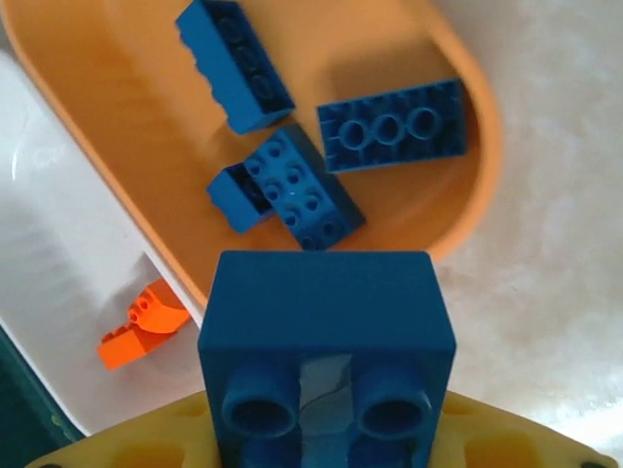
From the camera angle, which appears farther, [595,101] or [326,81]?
[326,81]

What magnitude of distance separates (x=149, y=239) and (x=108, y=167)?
4.1cm

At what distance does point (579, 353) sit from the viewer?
0.753ft

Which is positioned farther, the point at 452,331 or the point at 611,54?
the point at 611,54

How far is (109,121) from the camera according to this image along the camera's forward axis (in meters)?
0.253

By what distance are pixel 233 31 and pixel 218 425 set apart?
209 millimetres

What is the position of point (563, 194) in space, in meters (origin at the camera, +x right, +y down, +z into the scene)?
(0.112, -0.018, 0.212)

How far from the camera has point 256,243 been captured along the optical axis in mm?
273

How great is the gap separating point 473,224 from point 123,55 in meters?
0.225

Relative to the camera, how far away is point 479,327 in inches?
9.75

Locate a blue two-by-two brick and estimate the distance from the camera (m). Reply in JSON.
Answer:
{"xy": [326, 348], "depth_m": 0.059}

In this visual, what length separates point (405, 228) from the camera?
0.780 feet

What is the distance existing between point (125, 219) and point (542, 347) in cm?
21.7

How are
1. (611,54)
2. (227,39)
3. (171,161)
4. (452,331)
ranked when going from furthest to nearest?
(171,161), (227,39), (611,54), (452,331)

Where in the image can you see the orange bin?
(475,177)

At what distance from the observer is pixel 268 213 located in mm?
257

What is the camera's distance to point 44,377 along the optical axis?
1.062 ft

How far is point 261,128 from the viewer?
0.800 feet

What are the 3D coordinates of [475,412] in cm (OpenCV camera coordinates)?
(2.7, 2.9, 7.9)
